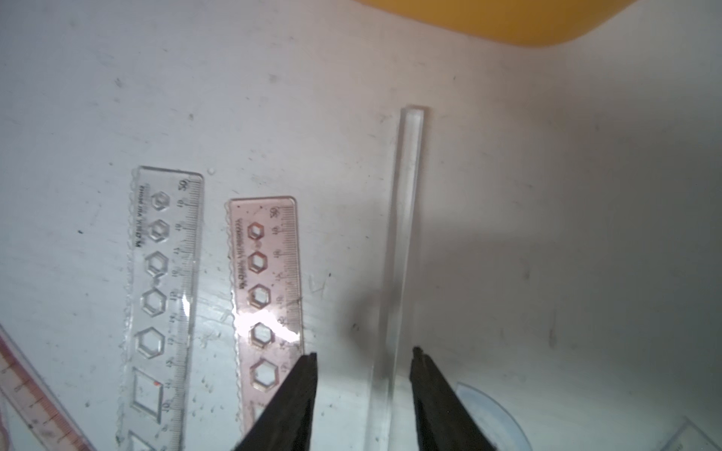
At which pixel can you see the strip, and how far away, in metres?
(406, 234), 0.116 metres

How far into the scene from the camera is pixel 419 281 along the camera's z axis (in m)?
0.118

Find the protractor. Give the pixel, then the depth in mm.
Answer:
[492, 413], 121 mm

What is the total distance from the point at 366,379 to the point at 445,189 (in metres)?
0.091

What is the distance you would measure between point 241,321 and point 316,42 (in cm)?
12.3

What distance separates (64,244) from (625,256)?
0.260m

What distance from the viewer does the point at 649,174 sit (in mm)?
114

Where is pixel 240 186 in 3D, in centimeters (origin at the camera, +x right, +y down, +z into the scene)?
(-5.5, -1.6, 11.6)

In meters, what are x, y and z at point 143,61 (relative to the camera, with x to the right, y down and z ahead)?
(-0.097, -0.067, 0.113)

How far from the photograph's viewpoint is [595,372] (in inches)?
4.70

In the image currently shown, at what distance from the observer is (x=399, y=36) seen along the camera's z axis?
0.366 ft

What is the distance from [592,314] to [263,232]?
15.7 centimetres

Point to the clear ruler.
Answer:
(164,292)

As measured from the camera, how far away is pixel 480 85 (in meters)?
0.113

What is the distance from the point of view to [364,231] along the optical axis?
11.6 cm

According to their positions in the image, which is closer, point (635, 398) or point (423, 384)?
point (423, 384)

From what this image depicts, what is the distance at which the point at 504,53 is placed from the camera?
0.112 metres

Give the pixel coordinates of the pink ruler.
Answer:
(269,292)

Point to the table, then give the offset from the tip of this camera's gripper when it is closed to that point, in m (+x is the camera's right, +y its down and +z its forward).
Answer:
[547,234], offset (0.085, -0.046, 0.021)

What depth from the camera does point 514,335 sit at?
119 mm
